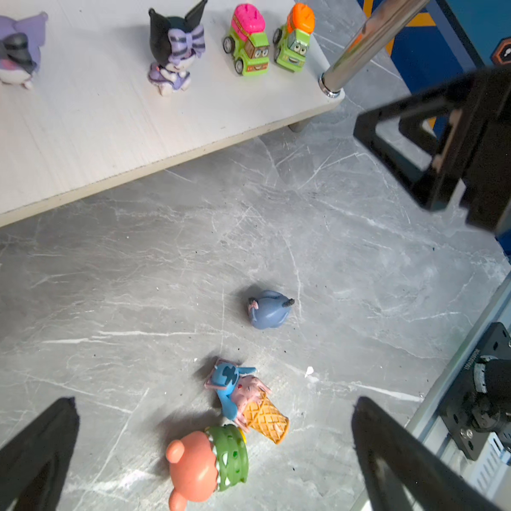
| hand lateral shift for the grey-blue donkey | Right by 5 centimeters |
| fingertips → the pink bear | 15 centimeters |
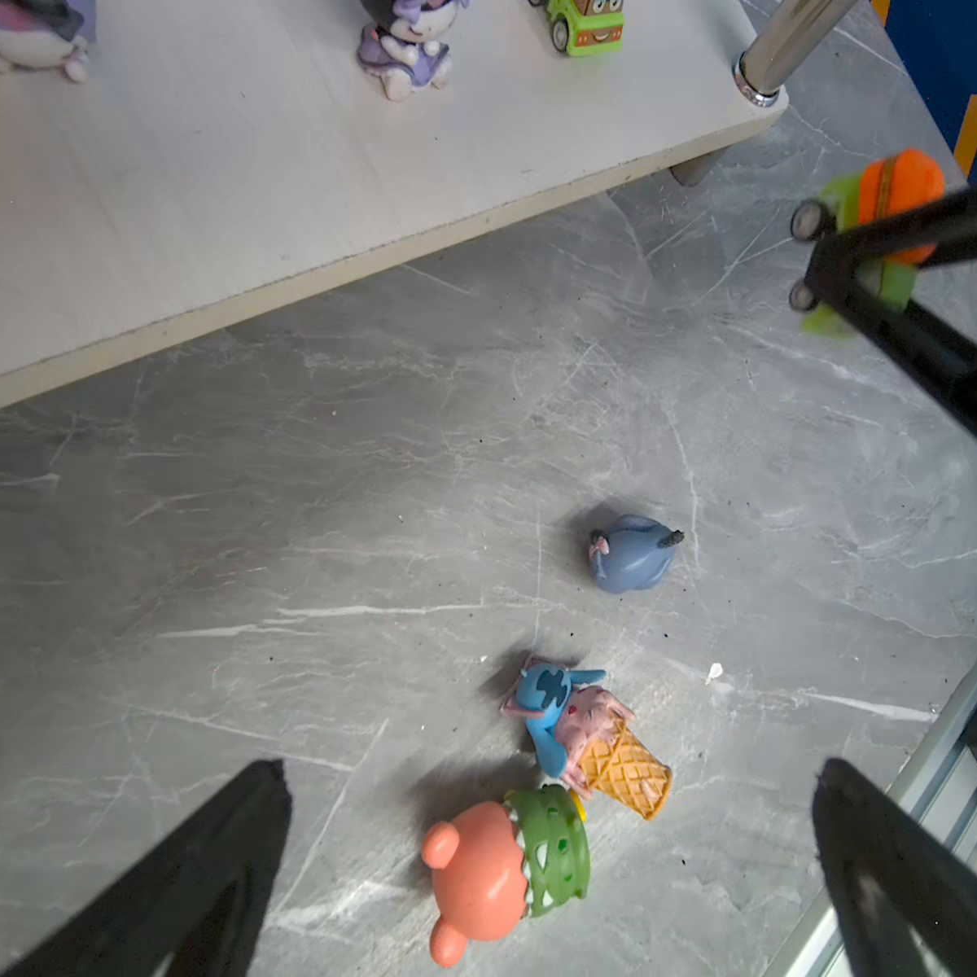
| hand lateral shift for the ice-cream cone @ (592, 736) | Right by 2 centimeters |
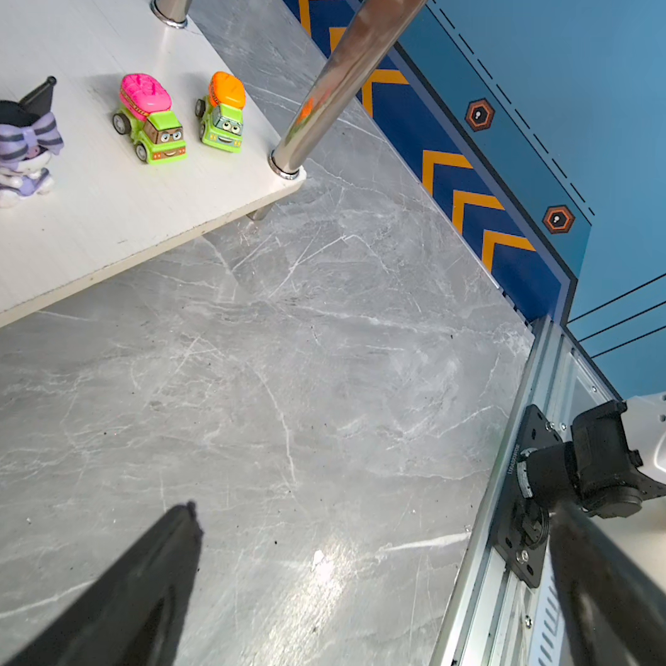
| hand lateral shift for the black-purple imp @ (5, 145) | Left by 17 centimeters |
